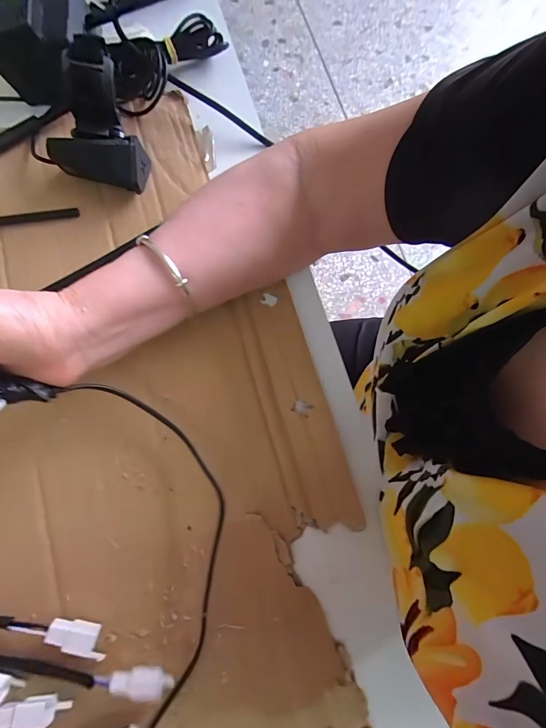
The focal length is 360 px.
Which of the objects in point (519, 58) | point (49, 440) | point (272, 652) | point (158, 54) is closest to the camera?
point (519, 58)

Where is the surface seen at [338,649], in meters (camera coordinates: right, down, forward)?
(0.046, 0.197, 0.248)

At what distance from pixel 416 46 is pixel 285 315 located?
1.676 meters

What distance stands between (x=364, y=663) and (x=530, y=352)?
9.19 inches

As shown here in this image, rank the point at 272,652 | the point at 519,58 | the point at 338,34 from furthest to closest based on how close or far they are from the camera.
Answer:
the point at 338,34, the point at 272,652, the point at 519,58

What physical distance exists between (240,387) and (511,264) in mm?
189

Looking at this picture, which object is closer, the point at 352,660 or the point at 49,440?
the point at 352,660

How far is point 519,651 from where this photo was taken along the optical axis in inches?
5.18

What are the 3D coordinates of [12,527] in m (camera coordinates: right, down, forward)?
(-0.191, 0.120, 0.262)

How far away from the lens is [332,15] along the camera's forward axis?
4.518 feet

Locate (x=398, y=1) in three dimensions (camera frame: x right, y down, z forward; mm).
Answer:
(490, -1422, 1405)

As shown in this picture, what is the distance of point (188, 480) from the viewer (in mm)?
266

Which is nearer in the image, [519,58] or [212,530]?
[519,58]

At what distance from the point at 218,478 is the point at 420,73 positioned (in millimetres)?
1689

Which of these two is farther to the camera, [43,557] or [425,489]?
[43,557]

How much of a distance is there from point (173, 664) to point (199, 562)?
0.063 meters

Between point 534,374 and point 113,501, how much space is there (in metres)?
0.279

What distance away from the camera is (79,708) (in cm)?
23.9

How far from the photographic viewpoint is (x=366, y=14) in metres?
1.386

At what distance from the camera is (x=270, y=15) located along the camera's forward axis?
1.391 metres

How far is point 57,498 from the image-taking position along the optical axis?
266 mm

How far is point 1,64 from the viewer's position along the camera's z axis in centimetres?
30.6

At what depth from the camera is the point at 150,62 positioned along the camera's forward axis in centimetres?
31.8
